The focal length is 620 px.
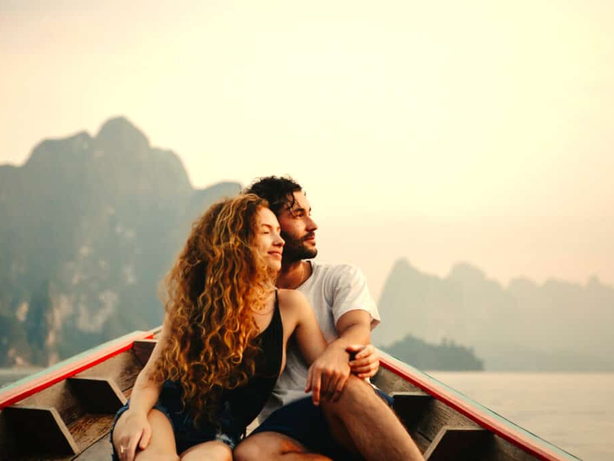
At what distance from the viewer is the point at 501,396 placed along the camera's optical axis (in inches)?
1940

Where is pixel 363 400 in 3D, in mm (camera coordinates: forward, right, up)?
(1659, 150, -451)

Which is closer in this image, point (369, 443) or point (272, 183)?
point (369, 443)

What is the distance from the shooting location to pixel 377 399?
1674 mm

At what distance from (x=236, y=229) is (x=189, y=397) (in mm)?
533

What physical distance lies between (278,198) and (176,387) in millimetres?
1066

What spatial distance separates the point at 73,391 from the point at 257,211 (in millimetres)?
1701

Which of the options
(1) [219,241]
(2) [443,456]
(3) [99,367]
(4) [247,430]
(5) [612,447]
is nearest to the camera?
(1) [219,241]

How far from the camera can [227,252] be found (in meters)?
1.94

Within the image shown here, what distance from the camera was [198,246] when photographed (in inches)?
79.6

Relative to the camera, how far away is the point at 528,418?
4491cm

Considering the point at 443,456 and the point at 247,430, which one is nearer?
the point at 443,456

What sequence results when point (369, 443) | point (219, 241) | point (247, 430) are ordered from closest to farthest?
point (369, 443) → point (219, 241) → point (247, 430)

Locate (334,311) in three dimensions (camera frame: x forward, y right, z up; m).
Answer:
(2.29, 0.10, -0.30)

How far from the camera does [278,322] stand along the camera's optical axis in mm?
1928

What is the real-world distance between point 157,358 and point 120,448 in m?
0.31

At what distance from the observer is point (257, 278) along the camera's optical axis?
6.38ft

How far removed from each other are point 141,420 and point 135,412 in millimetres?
40

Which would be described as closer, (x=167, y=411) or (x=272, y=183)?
(x=167, y=411)

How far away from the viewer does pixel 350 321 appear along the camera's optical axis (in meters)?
2.14

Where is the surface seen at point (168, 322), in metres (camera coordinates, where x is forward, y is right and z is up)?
(1.94, -0.43, -0.29)

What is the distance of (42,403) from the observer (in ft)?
9.12

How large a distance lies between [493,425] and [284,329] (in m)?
1.05
